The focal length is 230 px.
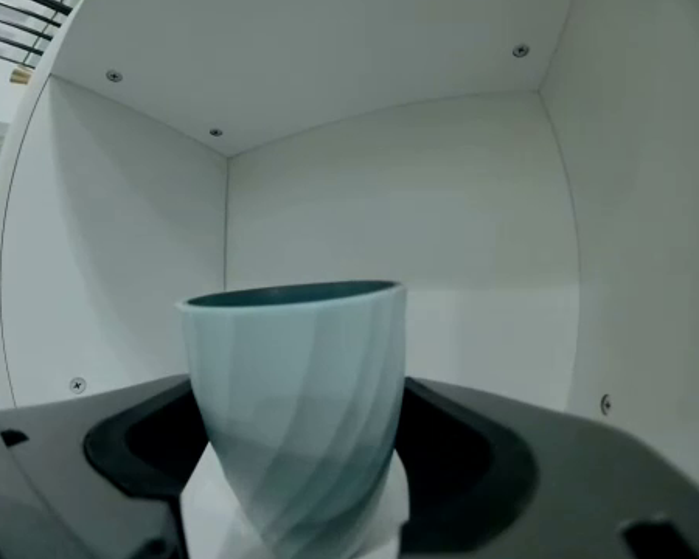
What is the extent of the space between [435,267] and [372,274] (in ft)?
0.185

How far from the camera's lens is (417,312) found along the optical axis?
211 mm

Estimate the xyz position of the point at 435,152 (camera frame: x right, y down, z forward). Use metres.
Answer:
(0.082, -0.113, 0.199)

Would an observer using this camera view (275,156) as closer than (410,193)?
No

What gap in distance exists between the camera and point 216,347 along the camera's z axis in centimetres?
4.6

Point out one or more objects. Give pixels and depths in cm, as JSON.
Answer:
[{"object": "pale teal ribbed cup", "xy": [299, 416], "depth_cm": 5.0}]

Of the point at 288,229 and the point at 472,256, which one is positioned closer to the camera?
the point at 472,256

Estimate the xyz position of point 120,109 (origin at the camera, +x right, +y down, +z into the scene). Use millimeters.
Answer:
(-200, -159, 118)

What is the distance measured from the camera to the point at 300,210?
0.239 meters

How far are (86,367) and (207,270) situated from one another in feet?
0.524

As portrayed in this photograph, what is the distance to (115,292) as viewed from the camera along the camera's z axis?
0.454 feet

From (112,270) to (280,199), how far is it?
0.185 m

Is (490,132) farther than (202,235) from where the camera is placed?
No

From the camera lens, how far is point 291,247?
24.4 centimetres

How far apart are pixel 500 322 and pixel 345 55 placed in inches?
9.69

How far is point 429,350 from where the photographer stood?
0.208 metres

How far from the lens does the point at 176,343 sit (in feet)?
0.646

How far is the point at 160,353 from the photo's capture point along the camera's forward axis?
0.179m
